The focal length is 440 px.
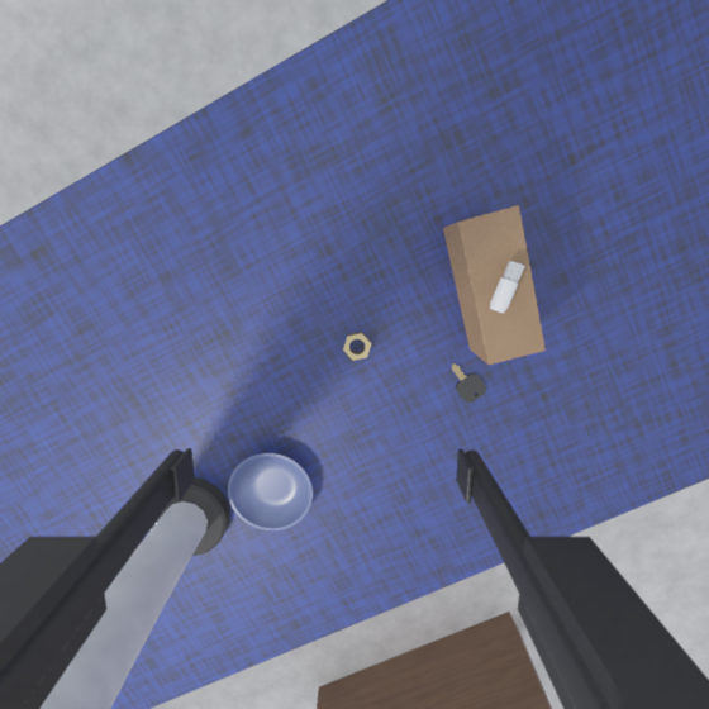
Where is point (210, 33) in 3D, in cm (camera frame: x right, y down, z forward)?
(-40.0, -89.4, 121.7)

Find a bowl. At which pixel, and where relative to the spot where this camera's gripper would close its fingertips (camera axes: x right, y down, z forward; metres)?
[270, 491], offset (-0.084, 0.112, 0.321)

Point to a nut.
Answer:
(361, 353)

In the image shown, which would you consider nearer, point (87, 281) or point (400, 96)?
point (400, 96)

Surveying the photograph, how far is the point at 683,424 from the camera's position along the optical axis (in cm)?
47.4

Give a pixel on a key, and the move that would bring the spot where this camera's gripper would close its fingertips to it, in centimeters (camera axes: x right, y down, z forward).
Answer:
(469, 385), offset (13.4, -1.1, 29.1)

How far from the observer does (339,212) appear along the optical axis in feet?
1.426

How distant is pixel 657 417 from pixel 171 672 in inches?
25.97

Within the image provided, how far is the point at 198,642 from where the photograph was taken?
54.6cm

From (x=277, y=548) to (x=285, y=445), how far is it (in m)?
0.132

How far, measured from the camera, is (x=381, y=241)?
1.443 ft

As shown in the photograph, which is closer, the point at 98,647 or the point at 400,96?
the point at 98,647

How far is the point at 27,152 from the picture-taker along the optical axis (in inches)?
50.85

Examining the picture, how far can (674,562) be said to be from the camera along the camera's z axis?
1.537 meters

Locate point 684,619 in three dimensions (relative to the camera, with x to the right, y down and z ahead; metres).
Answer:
(1.195, 0.961, 1.584)

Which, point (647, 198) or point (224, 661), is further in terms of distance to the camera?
point (224, 661)

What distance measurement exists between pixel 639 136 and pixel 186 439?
21.84 inches

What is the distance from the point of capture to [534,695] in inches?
50.76

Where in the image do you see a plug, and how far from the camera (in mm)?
(507,286), 362 mm

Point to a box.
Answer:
(480, 279)

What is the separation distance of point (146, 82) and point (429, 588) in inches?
57.07

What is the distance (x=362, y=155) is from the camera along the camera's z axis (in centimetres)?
42.3
